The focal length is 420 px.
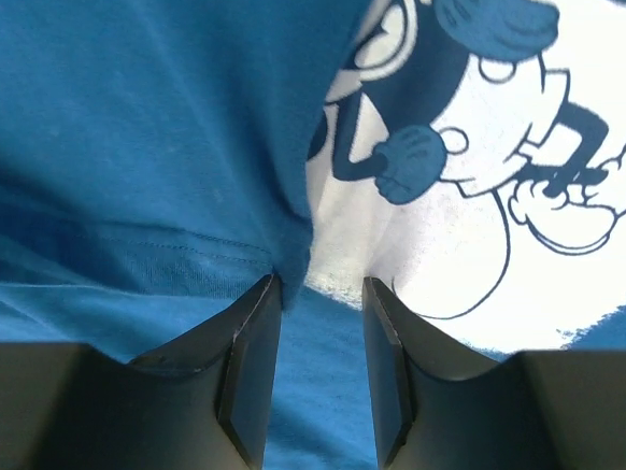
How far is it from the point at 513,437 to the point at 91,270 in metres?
0.166

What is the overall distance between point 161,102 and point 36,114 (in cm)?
4.4

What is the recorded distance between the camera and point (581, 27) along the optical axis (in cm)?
9.3

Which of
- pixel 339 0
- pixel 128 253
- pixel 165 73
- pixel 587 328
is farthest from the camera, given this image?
pixel 128 253

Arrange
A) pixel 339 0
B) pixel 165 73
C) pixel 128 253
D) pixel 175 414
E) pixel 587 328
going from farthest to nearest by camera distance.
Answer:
pixel 128 253 → pixel 587 328 → pixel 165 73 → pixel 339 0 → pixel 175 414

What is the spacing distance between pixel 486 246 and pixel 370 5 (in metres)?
0.078

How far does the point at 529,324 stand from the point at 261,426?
0.097 metres

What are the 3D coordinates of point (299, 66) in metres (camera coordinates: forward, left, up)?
(0.108, 0.003, 0.043)

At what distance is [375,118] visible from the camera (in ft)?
0.376

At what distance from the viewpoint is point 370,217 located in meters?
0.133

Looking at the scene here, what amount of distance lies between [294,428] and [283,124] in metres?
0.153

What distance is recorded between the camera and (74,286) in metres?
0.173

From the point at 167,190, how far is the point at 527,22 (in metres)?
0.114

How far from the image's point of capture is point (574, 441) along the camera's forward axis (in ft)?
0.098

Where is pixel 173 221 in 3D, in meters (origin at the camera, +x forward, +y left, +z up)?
(0.150, 0.049, 0.005)

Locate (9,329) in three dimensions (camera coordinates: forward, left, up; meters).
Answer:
(0.209, 0.149, -0.046)

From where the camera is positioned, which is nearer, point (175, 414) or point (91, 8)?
point (175, 414)

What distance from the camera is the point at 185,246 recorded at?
6.10 inches

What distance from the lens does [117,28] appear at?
11.4 cm

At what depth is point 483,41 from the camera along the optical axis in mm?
98

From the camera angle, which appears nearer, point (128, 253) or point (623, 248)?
point (623, 248)

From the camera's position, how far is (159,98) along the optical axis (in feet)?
0.406

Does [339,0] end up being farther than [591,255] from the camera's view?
No
